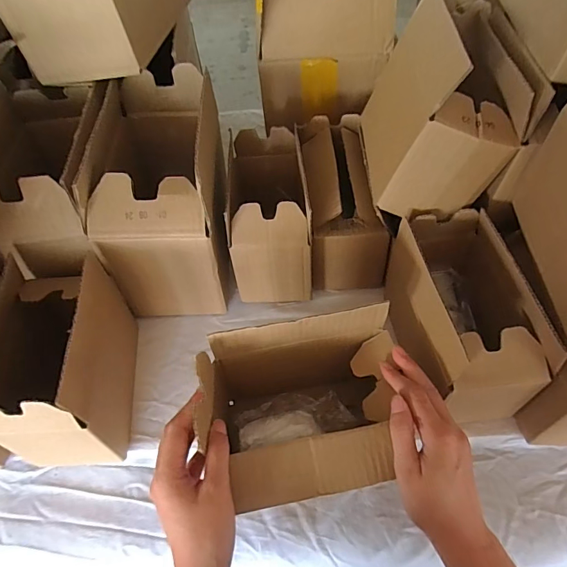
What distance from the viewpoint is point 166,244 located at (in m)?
0.451

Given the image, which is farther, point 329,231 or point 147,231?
point 329,231

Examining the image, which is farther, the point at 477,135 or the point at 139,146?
the point at 139,146

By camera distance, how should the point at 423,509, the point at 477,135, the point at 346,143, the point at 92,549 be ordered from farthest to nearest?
1. the point at 346,143
2. the point at 92,549
3. the point at 477,135
4. the point at 423,509

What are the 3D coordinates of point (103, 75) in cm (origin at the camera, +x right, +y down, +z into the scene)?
(-21.7, -25.0, 49.6)

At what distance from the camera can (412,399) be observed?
13.90 inches

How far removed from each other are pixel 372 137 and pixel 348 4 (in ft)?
0.615

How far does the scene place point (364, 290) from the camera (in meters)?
0.561

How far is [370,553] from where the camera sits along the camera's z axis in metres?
0.407

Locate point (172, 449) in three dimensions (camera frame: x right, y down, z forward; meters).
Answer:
(-0.088, 0.132, 0.329)

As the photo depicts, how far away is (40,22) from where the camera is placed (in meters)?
0.453

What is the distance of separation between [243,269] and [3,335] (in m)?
0.257

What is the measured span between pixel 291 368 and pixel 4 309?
29.9cm

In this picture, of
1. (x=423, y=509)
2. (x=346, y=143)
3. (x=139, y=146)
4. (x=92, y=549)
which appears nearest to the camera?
(x=423, y=509)

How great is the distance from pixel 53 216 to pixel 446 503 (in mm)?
458

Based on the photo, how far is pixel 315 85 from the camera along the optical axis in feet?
1.939

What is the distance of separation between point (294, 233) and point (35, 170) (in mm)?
383

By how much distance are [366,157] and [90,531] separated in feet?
1.683

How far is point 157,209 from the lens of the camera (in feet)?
1.434

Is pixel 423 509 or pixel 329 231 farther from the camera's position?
pixel 329 231

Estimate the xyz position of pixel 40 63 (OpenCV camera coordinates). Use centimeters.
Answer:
(-28.6, -25.8, 48.5)

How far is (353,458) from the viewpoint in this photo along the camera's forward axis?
0.348 m

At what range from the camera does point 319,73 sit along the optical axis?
57.6 centimetres
